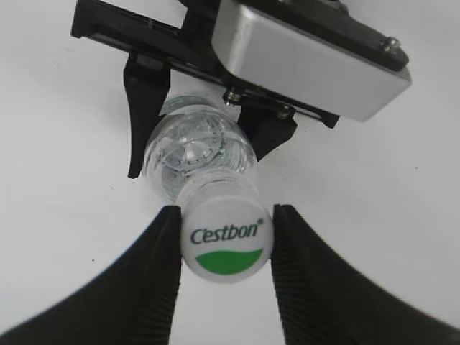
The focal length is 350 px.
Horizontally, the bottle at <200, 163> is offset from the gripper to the left.
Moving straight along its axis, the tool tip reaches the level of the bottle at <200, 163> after 0.052 meters.
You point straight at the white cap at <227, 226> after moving 0.000 meters left and 0.010 meters up.
